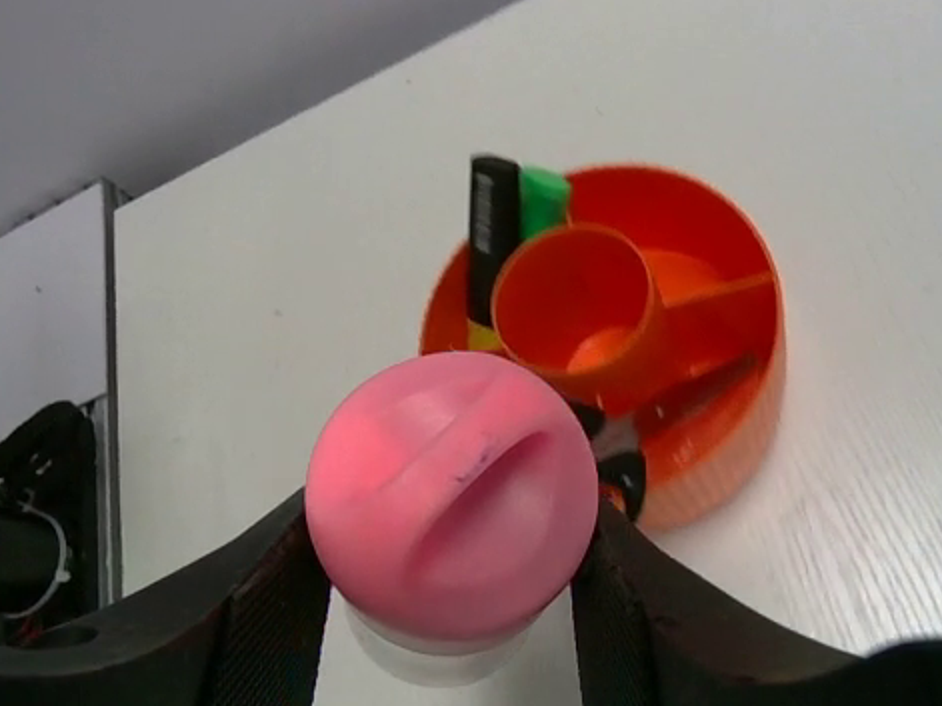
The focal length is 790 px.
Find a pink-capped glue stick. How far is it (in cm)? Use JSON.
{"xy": [453, 473], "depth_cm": 10.4}
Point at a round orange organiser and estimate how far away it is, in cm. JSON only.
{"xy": [657, 353], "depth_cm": 29.2}
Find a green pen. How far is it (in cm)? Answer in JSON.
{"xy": [547, 193], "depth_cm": 32.2}
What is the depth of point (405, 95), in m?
0.530
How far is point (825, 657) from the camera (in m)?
0.071
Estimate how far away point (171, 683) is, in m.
0.070
